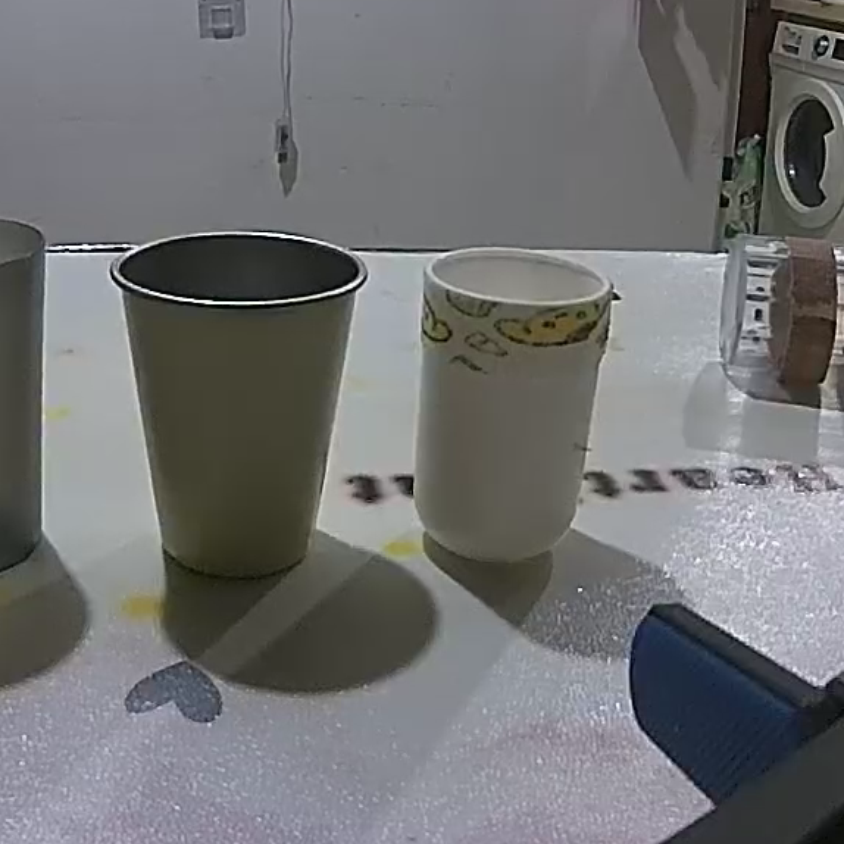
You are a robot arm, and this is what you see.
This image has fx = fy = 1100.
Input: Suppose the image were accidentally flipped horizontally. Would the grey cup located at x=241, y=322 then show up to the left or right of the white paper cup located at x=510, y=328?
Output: Right
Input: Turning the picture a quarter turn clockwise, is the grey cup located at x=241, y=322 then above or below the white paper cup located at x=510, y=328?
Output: Above
